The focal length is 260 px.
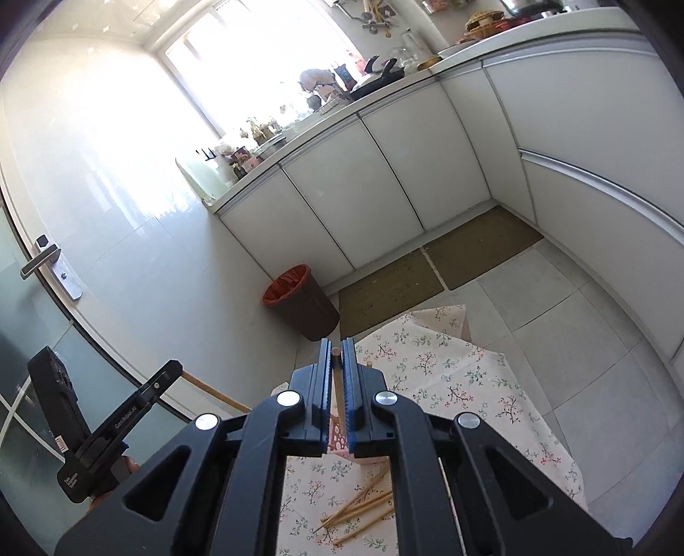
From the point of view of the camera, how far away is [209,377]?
728mm

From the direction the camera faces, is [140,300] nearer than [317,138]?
Yes

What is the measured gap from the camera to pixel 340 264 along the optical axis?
1.321m

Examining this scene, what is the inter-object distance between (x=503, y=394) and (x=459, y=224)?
1032 millimetres

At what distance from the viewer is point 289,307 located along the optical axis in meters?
1.095

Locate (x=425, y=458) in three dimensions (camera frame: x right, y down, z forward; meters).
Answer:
(0.021, 0.042, 0.050)

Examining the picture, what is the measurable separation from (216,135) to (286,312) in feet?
4.412

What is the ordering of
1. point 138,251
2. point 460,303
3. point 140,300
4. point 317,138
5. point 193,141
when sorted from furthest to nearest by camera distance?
point 193,141, point 317,138, point 460,303, point 138,251, point 140,300

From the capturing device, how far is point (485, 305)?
81.4 cm

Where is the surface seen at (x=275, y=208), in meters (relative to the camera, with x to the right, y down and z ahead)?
(-0.279, -0.337, 1.144)

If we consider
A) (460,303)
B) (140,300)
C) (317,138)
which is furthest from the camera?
(317,138)

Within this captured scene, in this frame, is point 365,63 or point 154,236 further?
point 365,63

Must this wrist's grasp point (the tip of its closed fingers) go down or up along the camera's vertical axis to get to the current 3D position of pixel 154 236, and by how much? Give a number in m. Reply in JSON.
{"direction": "up", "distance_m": 0.198}

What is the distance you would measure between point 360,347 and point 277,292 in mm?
708

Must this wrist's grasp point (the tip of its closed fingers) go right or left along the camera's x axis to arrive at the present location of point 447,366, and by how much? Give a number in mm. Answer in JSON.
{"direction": "right", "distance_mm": 219}

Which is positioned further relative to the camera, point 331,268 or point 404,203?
point 331,268

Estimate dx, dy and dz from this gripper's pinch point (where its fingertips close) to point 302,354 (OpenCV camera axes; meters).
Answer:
(-0.164, 0.303, 1.079)

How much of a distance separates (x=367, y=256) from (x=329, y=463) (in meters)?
0.999

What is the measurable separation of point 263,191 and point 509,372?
112.0 centimetres

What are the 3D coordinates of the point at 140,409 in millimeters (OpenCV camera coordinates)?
(-143, 93, 134)

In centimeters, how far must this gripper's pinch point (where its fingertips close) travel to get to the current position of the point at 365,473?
41.2

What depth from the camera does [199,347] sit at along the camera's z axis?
753 mm

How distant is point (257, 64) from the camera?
122.6 cm

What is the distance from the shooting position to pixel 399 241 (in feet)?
4.106

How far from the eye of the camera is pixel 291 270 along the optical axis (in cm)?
126.4

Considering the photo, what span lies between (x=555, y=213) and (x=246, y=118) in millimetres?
1755

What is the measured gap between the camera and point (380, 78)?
2.949 feet
